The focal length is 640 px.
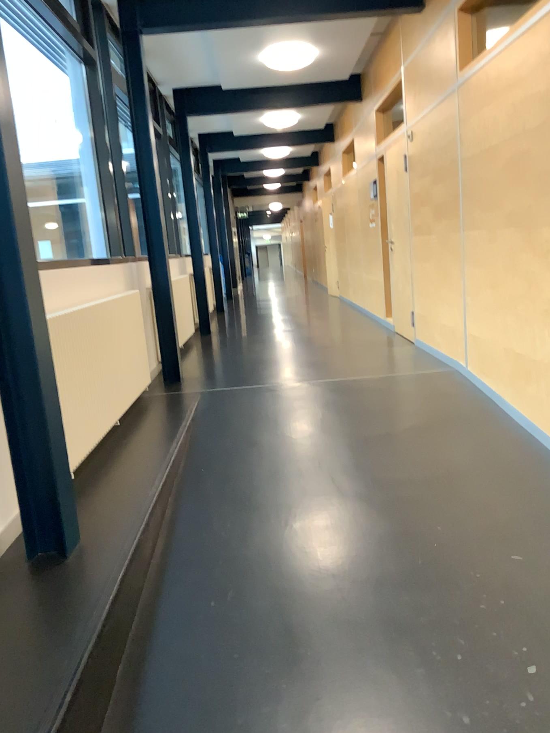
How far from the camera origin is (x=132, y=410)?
4396 mm

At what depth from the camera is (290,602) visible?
2.38 metres

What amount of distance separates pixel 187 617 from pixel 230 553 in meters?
0.43

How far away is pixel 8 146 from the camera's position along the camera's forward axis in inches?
90.3

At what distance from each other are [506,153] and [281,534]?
250 cm

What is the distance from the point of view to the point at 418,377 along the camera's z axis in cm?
486

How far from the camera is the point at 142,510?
282cm

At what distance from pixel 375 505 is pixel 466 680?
1153 mm

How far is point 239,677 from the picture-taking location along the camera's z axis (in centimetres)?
202

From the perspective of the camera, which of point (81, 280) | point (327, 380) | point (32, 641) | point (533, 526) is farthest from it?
point (327, 380)

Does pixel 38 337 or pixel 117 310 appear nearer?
pixel 38 337

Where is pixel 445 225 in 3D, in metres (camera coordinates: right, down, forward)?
(1.32, -1.09, 4.99)

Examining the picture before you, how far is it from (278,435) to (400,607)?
5.87 ft

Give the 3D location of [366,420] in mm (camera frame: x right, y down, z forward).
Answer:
(586, 341, 4120)

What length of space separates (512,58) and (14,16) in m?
2.77

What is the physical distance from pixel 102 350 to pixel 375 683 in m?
2.47

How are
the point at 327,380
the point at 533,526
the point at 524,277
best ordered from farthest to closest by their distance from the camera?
the point at 327,380
the point at 524,277
the point at 533,526

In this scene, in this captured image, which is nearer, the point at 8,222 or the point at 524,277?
the point at 8,222

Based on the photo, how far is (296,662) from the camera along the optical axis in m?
2.07

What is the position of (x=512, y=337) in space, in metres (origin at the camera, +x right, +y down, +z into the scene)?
(1.42, -0.17, 3.85)

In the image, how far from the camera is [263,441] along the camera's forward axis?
3.91m

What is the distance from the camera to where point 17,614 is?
6.61 feet

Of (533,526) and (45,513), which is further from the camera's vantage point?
(533,526)
